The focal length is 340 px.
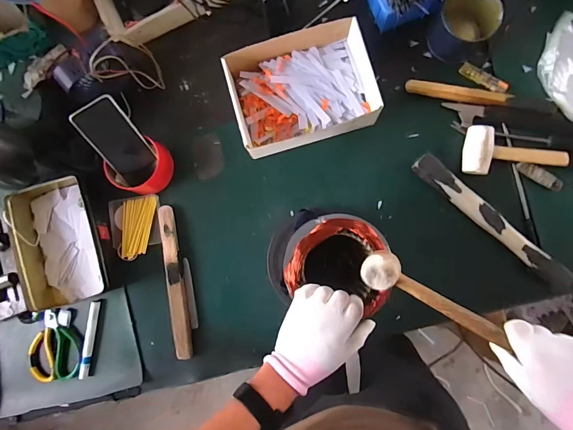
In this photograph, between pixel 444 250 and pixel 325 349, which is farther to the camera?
pixel 444 250

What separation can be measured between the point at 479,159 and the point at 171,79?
59.5cm

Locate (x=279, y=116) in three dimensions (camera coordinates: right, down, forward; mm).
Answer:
(-14, -183, 638)

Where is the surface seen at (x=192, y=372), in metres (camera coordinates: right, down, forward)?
(-0.177, 0.294, 0.640)

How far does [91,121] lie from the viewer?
1.899ft

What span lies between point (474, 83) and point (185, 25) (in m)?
0.566

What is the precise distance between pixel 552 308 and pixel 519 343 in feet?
3.018

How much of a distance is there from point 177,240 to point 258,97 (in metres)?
0.309

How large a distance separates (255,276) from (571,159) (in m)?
0.603

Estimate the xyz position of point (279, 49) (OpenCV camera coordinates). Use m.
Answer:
(-0.014, -0.306, 0.636)

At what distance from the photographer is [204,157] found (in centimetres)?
67.1

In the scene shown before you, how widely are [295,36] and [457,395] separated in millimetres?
1407

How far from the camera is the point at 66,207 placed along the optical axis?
648 mm

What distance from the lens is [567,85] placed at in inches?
22.85

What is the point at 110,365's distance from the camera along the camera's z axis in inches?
25.57

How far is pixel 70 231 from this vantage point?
25.48 inches

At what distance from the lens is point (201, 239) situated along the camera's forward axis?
66.4 centimetres

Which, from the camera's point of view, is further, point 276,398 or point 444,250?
point 444,250

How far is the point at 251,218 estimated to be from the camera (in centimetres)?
66.0

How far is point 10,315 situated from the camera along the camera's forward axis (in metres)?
0.631

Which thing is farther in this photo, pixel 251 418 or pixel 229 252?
pixel 229 252
